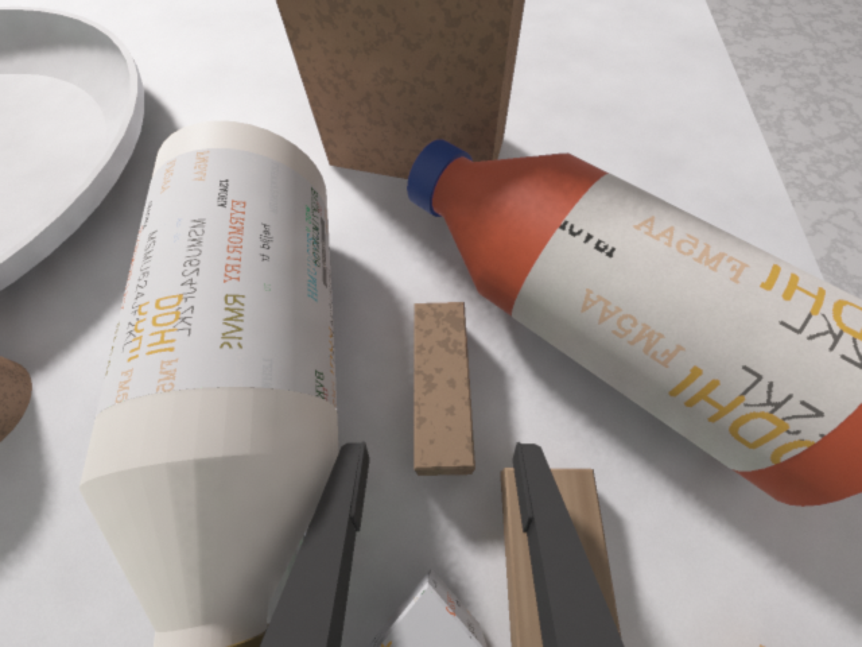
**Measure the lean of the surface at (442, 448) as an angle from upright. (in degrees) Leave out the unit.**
90

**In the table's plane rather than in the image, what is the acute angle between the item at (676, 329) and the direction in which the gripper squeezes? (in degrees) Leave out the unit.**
41

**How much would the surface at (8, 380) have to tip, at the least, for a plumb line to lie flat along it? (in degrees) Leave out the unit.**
2

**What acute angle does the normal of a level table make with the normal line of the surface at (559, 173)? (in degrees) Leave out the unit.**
3

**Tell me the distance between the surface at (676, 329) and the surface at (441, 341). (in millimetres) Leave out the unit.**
77

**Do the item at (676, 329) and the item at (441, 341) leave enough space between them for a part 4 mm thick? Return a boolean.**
true

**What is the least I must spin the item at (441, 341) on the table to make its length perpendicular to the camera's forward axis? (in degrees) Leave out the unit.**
89

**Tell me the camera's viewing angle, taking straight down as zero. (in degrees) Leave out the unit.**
27

